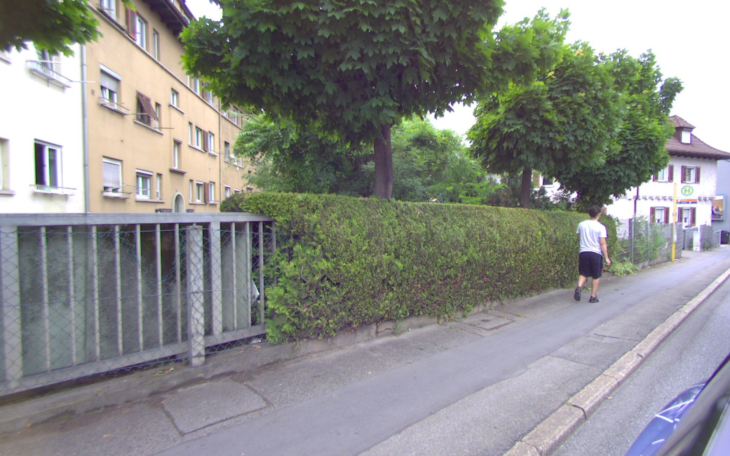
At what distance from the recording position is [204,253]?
334cm

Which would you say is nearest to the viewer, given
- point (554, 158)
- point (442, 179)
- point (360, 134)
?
point (360, 134)

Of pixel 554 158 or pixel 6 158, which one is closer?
pixel 554 158

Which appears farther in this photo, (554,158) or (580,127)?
(554,158)

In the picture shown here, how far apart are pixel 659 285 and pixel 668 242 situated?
9.52 m

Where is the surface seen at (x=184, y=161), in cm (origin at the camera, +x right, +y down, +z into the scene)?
(-922, -328, 1955)

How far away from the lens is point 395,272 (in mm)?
4529

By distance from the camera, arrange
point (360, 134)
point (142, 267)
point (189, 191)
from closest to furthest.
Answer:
point (142, 267)
point (360, 134)
point (189, 191)

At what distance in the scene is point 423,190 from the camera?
13.1 m

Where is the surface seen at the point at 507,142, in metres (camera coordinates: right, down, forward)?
(2.59, -1.49, 7.04)

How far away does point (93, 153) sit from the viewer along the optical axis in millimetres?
12171

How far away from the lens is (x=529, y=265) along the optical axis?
22.5 feet

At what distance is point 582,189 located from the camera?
36.7 ft

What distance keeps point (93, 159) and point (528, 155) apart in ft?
41.8

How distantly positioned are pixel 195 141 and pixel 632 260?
819 inches

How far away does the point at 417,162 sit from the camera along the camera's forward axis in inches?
452

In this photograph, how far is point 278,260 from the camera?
3676mm

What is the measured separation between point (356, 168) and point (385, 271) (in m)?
9.66

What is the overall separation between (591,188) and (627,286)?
122 inches

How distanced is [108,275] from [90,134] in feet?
38.8

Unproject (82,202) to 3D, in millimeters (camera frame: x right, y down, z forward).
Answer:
(-8634, -764, 11653)

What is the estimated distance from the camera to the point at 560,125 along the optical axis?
683cm

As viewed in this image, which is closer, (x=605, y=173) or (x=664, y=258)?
(x=605, y=173)
